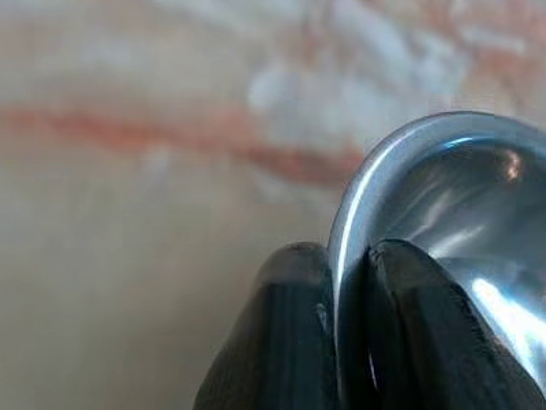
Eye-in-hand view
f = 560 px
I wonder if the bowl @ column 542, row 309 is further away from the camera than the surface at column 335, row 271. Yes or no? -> yes
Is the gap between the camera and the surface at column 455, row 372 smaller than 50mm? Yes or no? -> no
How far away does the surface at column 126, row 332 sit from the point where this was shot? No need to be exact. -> 14cm
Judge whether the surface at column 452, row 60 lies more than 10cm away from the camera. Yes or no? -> yes
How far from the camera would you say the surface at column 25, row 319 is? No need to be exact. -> 14cm
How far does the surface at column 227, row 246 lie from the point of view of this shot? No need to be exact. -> 16cm
